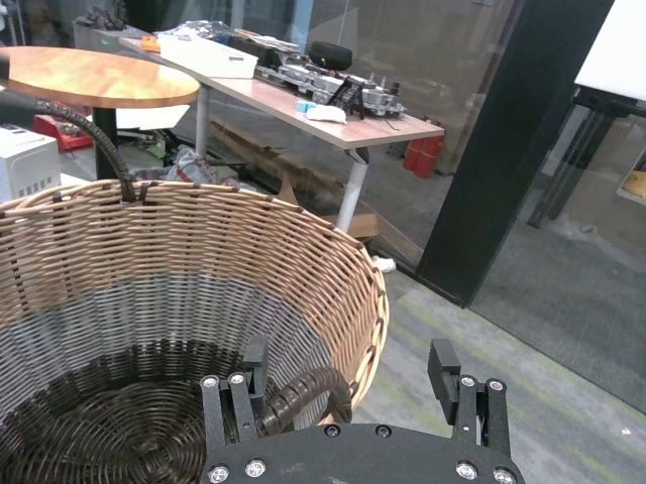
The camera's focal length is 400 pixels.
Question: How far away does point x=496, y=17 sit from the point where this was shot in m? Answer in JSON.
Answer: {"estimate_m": 1.5}

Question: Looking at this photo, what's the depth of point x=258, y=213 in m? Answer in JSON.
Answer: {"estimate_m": 0.4}

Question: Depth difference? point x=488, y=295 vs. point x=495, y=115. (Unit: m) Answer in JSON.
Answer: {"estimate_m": 0.3}

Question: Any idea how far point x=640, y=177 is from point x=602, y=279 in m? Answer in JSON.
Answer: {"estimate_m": 0.4}

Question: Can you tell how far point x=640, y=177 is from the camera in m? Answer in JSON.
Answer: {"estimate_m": 1.3}

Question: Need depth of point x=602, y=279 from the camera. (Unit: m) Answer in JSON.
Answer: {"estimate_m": 1.5}

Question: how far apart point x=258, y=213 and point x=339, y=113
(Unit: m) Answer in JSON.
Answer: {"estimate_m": 1.0}

